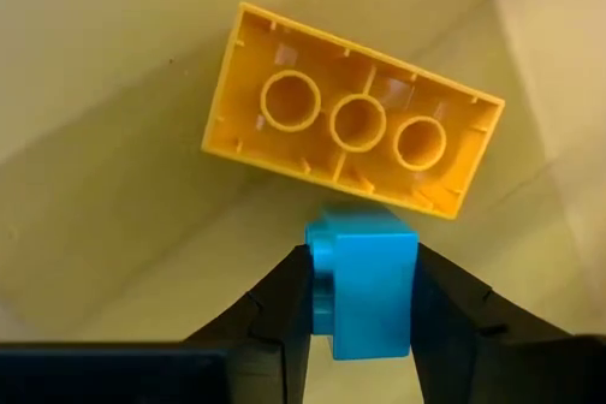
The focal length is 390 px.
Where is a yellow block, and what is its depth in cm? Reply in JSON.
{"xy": [331, 114], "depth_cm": 8.6}
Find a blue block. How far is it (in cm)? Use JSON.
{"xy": [360, 241], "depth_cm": 8.7}
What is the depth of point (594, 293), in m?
0.143
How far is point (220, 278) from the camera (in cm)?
12.2
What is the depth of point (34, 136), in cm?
10.2
